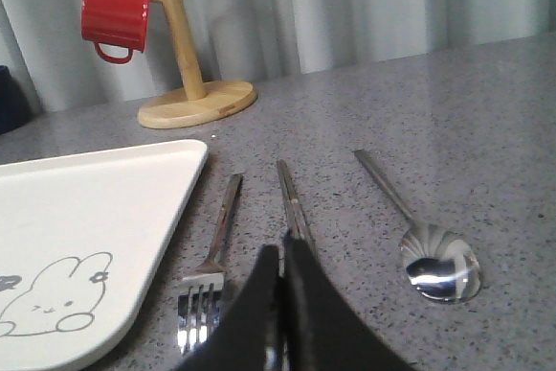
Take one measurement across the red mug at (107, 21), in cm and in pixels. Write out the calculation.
True span ~ 6.6 cm
Edge pixels: (82, 19), (146, 26)
Span in the image = sqrt((146 - 82)**2 + (26 - 19)**2) = 64 px
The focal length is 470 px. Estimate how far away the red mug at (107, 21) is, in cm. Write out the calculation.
Distance = focal length * true span / span in the image = 470 * 6.6 / 64 = 48.5 cm
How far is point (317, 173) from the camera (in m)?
0.373
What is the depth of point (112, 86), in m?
0.699
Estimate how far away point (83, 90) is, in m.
0.708
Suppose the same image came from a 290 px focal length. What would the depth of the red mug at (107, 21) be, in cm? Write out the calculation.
Distance = focal length * true span / span in the image = 290 * 6.6 / 64 = 29.9 cm
